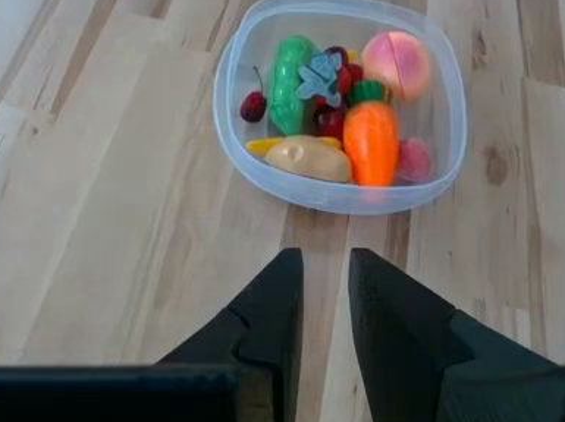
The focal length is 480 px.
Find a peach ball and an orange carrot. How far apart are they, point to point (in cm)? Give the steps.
Peach ball: at (396, 62), depth: about 33.9 cm
Orange carrot: at (370, 126), depth: about 31.5 cm
Gap across the image: about 5.4 cm
Depth gap = 33.9 - 31.5 = 2.4 cm
Distance = sqrt(gap across the image^2 + depth gap^2) = sqrt(5.4^2 + 2.4^2) = 5.9 cm
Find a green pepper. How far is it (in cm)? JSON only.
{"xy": [295, 49], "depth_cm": 34.8}
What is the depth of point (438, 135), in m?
0.360
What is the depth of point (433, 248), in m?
0.330
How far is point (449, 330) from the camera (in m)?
0.068
